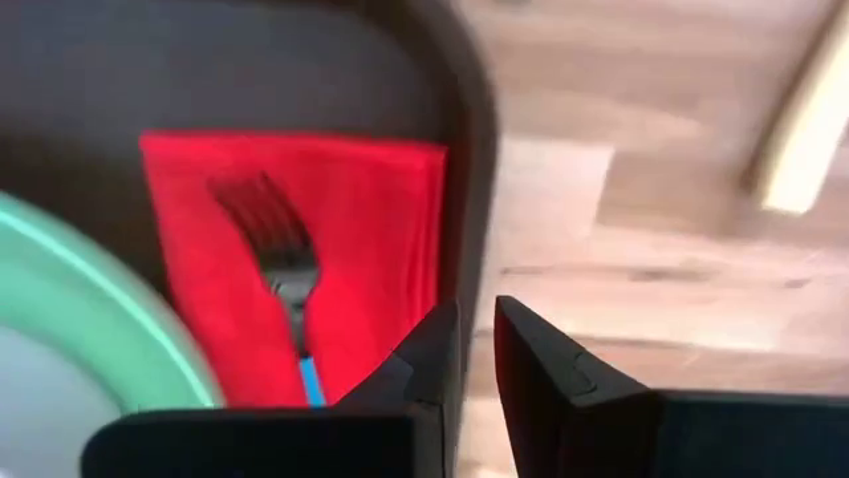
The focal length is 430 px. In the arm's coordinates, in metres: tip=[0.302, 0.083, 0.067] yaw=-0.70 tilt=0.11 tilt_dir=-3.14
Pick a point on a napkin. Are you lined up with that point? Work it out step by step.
Napkin: pixel (361, 185)
Going straight down, the gripper lands at: (472, 225)
Error right in the image: about -0.042 m
Error up in the image: about 0.013 m
Image right, in the arm's axes = (cos(yaw), sin(yaw)) = (cos(-0.70), sin(-0.70)) = (0.765, -0.644)
Image up, in the arm's axes = (-sin(yaw), cos(yaw)) = (0.644, 0.765)
Move = error right * image right + error up * image up = -0.042 * (0.765, -0.644) + 0.013 * (0.644, 0.765) = (-0.024, 0.037) m
Goal = tip + move = (0.302, 0.083) + (-0.024, 0.037) = (0.278, 0.120) m
Distance to move = sqrt((-0.024)^2 + 0.037^2) = 0.044 m
Lined up (within 0.02 m)? 0.044 >= 0.02, so no
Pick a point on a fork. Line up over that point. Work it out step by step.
Fork: pixel (255, 203)
Going straight down, the gripper lands at: (472, 225)
Error right in the image: about -0.087 m
Error up in the image: about 0.004 m
Image right, in the arm's axes = (cos(yaw), sin(yaw)) = (cos(-0.70), sin(-0.70)) = (0.765, -0.644)
Image up, in the arm's axes = (-sin(yaw), cos(yaw)) = (0.644, 0.765)
Move = error right * image right + error up * image up = -0.087 * (0.765, -0.644) + 0.004 * (0.644, 0.765) = (-0.064, 0.059) m
Goal = tip + move = (0.302, 0.083) + (-0.064, 0.059) = (0.238, 0.142) m
Distance to move = sqrt((-0.064)^2 + 0.059^2) = 0.087 m
Lined up before moving (within 0.02 m)? 0.087 >= 0.02, so no
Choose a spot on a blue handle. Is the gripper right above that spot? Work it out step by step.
Blue handle: pixel (313, 391)
Going straight down, the gripper lands at: (472, 225)
Error right in the image: about -0.073 m
Error up in the image: about -0.090 m
Image right, in the arm's axes = (cos(yaw), sin(yaw)) = (cos(-0.70), sin(-0.70)) = (0.765, -0.644)
Image up, in the arm's axes = (-sin(yaw), cos(yaw)) = (0.644, 0.765)
Move = error right * image right + error up * image up = -0.073 * (0.765, -0.644) + (-0.090) * (0.644, 0.765) = (-0.114, -0.022) m
Goal = tip + move = (0.302, 0.083) + (-0.114, -0.022) = (0.188, 0.061) m
Distance to move = sqrt((-0.114)^2 + (-0.022)^2) = 0.116 m
Lined up (within 0.02 m)? 0.116 >= 0.02, so no
